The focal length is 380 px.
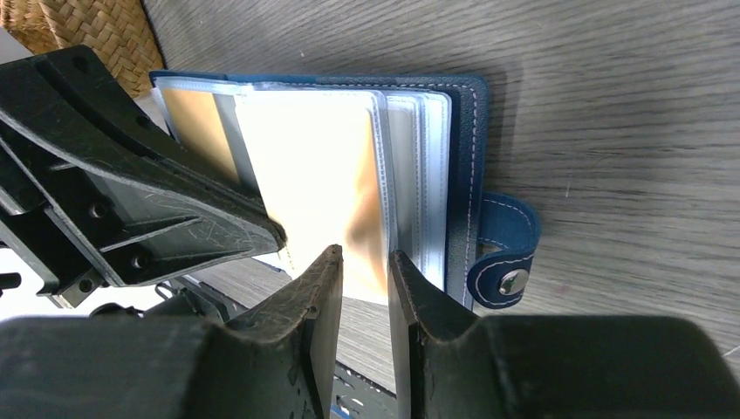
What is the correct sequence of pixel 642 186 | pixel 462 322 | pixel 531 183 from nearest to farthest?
pixel 462 322 < pixel 642 186 < pixel 531 183

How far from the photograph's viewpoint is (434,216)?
0.436 ft

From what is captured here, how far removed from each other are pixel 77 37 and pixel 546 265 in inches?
12.47

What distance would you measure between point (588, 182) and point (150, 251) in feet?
0.614

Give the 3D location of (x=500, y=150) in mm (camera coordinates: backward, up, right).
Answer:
(-129, 21, 44)

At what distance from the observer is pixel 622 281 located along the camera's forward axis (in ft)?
0.384

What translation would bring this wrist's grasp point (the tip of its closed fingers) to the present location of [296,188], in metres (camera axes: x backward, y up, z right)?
(-0.006, 0.026, -0.028)

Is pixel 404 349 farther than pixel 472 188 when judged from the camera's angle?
No

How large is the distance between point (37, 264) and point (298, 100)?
0.135 meters

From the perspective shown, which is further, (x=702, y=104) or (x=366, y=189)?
(x=366, y=189)

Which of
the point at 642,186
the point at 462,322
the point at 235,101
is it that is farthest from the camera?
the point at 235,101

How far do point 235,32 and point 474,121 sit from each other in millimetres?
161

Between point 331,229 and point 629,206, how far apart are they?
105mm

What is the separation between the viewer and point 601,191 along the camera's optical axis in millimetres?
111

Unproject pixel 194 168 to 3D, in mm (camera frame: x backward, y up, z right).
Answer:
(-166, 19, -79)

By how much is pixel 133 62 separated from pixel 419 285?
0.289 m

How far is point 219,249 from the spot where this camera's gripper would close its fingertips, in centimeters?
7.2

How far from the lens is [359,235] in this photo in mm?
153

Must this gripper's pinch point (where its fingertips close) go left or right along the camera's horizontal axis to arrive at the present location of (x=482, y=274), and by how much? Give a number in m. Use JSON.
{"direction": "right", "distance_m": 0.038}

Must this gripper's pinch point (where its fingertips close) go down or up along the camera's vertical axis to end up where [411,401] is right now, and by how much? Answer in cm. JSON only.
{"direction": "down", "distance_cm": 2.0}

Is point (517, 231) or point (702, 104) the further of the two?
point (517, 231)

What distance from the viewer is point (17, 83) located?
0.139 m

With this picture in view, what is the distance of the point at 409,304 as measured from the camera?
0.289ft

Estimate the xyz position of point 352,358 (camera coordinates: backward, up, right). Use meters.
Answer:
(-0.275, -0.107, -0.015)

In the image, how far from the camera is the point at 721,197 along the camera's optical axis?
0.092 metres

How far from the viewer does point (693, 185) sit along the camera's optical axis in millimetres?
95

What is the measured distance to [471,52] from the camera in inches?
4.80
